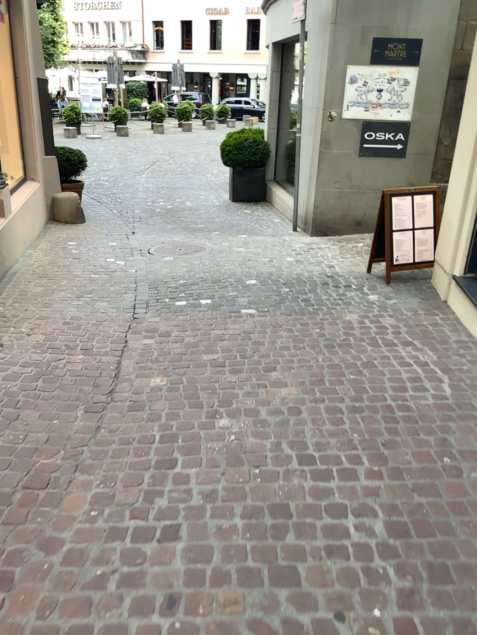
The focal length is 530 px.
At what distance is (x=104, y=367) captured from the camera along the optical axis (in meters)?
3.31

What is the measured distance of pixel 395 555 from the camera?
1866 mm

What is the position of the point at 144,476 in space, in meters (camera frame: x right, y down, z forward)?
(-0.41, 0.72, 2.30)

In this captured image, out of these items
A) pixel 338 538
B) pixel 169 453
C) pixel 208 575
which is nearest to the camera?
pixel 208 575

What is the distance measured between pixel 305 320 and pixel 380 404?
1.31 meters

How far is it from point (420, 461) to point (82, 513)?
1.46 metres

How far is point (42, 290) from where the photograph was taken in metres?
4.64

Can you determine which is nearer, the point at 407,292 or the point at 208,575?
the point at 208,575

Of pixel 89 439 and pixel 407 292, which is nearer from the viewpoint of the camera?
pixel 89 439

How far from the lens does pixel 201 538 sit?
1947mm

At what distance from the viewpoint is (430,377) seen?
3137 mm

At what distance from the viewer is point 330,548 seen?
1.90m

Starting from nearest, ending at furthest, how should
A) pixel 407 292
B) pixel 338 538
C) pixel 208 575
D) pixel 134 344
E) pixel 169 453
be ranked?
1. pixel 208 575
2. pixel 338 538
3. pixel 169 453
4. pixel 134 344
5. pixel 407 292

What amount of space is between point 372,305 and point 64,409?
2620 mm

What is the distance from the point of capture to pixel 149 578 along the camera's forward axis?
5.83 feet

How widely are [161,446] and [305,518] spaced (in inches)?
31.4

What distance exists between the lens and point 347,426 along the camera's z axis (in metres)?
2.64

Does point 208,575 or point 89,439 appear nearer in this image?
point 208,575

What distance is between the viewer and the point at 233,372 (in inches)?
128

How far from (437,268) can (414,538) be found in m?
3.26

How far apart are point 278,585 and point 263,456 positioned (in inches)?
28.3

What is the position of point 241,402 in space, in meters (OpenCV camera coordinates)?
(0.02, 0.50, 2.90)

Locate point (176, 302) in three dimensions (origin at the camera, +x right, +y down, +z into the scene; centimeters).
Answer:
(-52, -7, 447)
